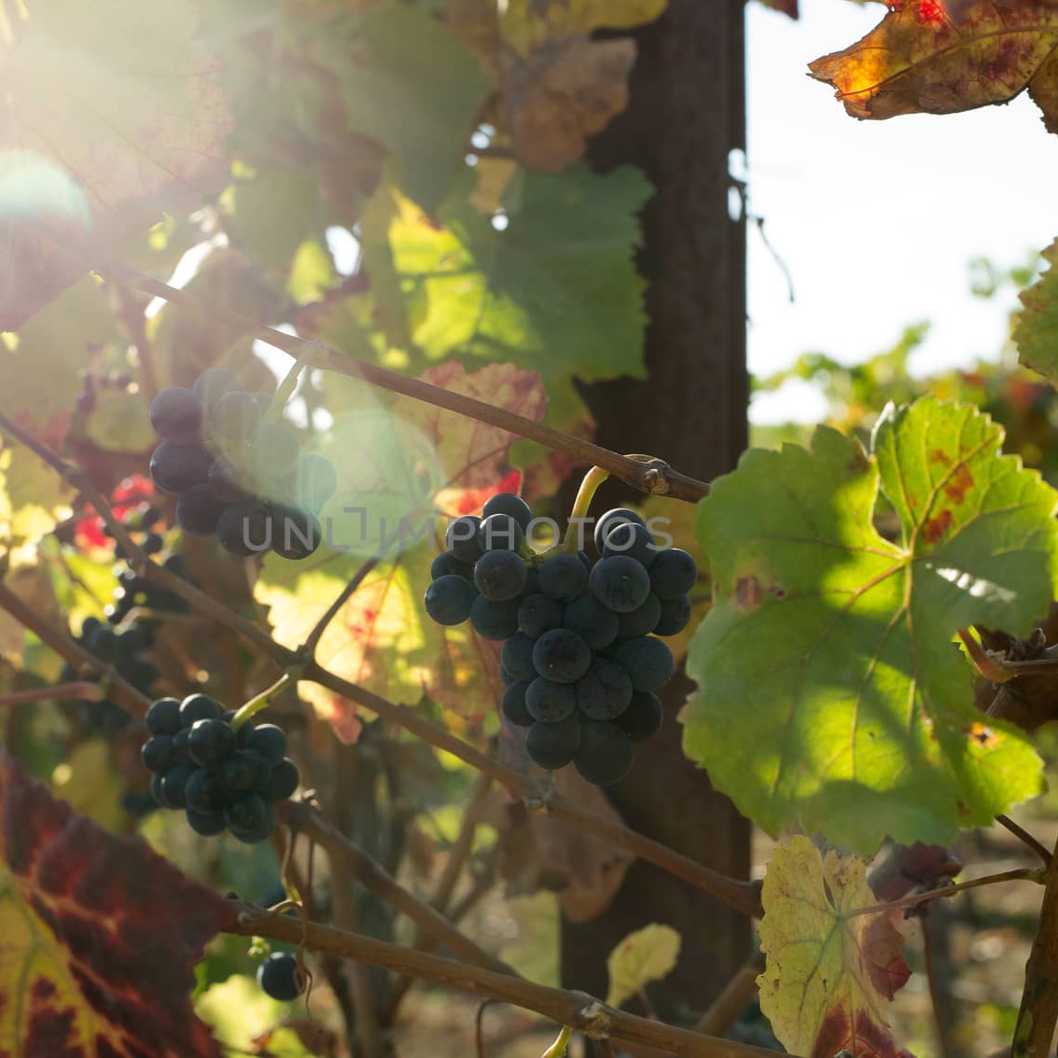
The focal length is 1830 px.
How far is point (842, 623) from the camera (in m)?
0.57
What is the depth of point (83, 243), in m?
0.64
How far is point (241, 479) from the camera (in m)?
0.62
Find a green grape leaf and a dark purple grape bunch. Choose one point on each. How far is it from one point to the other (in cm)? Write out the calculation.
Green grape leaf: at (869, 627), depth ~ 56.3 cm
Dark purple grape bunch: at (570, 630), depth ~ 59.3 cm
Gap in the image plane ~ 9.0 cm
Depth gap = 59.3 - 56.3 = 3.0 cm
Total distance = sqrt(gap in the image plane**2 + depth gap**2) = sqrt(9.0**2 + 3.0**2) = 9.5 cm
